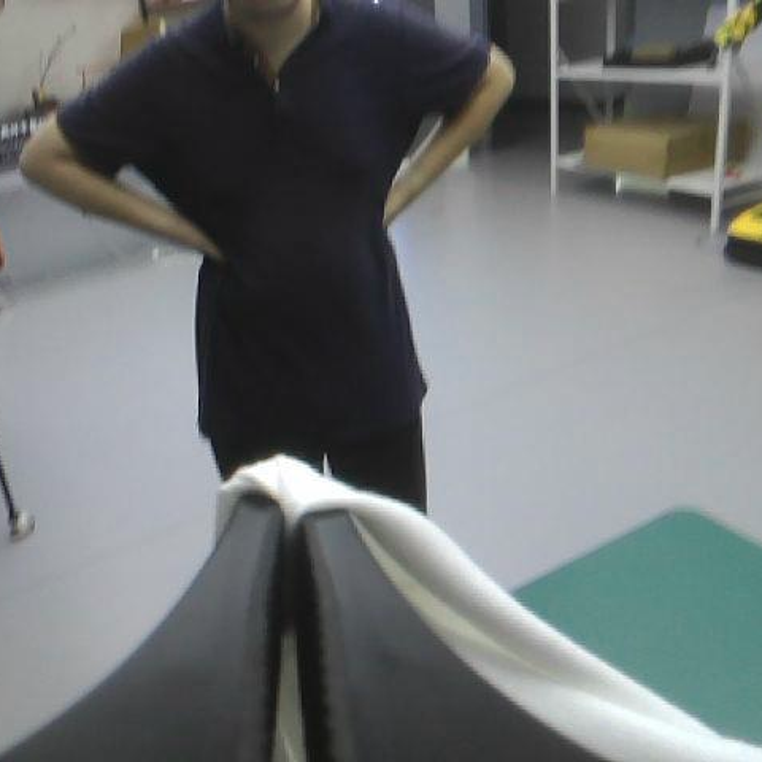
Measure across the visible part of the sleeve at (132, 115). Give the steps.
Physical span ≈ 12.4 cm
Edges: (104, 78), (156, 148)
Span in the image = √((156 - 104)² + (148 - 78)²) = 87 px
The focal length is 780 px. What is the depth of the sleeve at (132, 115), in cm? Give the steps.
Distance from the camera = focal length × physical span / span in the image = 780 × 12.4 / 87 = 111.2 cm
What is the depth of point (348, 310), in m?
1.235
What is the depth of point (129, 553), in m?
2.579
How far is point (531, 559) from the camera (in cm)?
224.9
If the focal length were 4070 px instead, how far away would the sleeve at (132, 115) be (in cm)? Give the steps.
Distance from the camera = focal length × physical span / span in the image = 4070 × 12.4 / 87 = 580.1 cm
